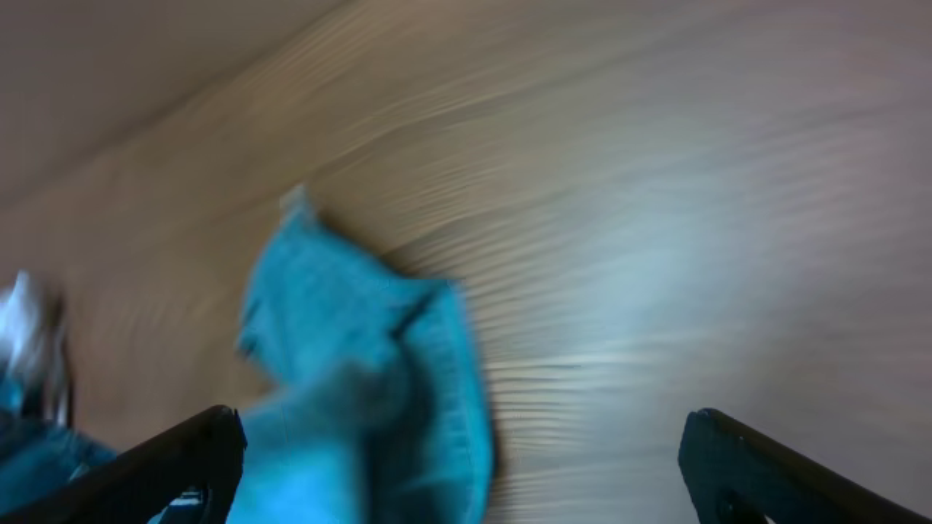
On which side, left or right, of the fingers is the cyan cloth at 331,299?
left

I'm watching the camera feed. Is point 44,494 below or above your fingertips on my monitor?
below

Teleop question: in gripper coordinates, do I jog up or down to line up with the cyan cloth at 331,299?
down

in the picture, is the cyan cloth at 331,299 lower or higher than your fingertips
higher

